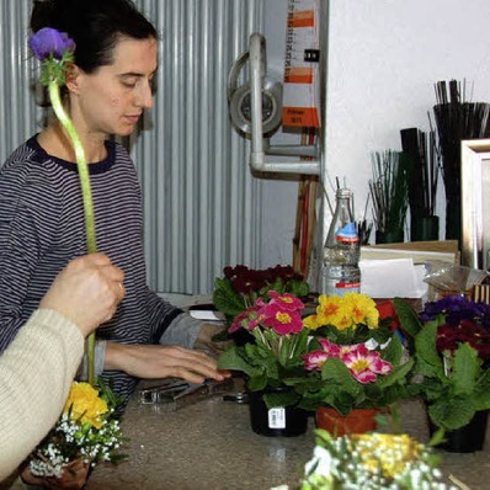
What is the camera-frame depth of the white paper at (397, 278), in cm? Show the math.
Edges: (360, 286), (427, 286)
Physical span across the line of sight ≈ 14.0 cm
Apparent span = 427 − 360 = 67 px
Focal length ≈ 950 px
Distance from the camera = focal length × physical span ÷ apparent span = 950 × 14.0 ÷ 67 = 198.5 cm
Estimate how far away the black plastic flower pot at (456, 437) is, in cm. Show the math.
Edges: (428, 432), (487, 425)
Physical span across the line of sight ≈ 9.2 cm
Apparent span = √((487 − 428)² + (432 − 425)²) = 59 px
Distance from the camera = focal length × physical span ÷ apparent span = 950 × 9.2 ÷ 59 = 148.1 cm
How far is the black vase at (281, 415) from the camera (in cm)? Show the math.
Edges: (247, 400), (307, 425)
Physical span across the line of sight ≈ 10.6 cm
Apparent span = √((307 − 247)² + (425 − 400)²) = 65 px
Distance from the camera = focal length × physical span ÷ apparent span = 950 × 10.6 ÷ 65 = 154.9 cm
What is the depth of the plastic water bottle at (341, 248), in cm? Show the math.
Edges: (342, 188), (341, 294)
Physical span across the line of sight ≈ 21.9 cm
Apparent span = √((342 − 341)² + (294 − 188)²) = 106 px
Distance from the camera = focal length × physical span ÷ apparent span = 950 × 21.9 ÷ 106 = 196.3 cm
